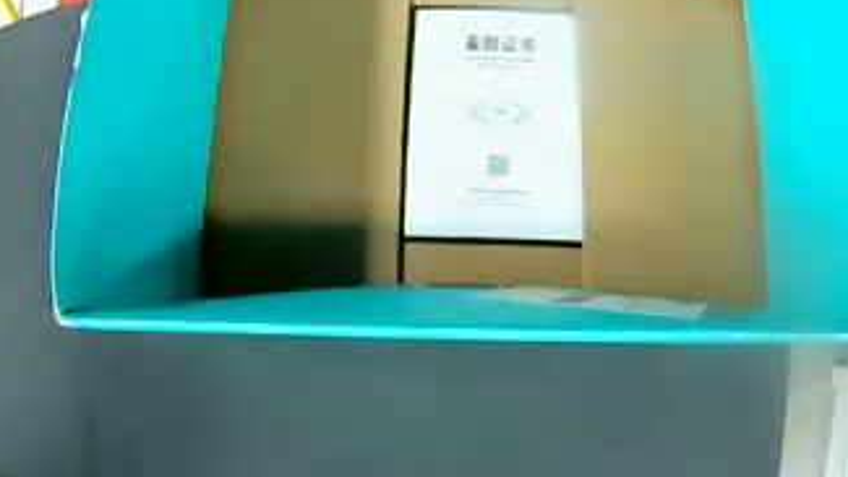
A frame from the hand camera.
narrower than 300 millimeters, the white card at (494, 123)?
yep
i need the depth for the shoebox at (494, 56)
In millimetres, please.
347 millimeters
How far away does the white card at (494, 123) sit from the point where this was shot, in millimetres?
347 millimeters
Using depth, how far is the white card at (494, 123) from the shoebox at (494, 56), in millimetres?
50 millimeters
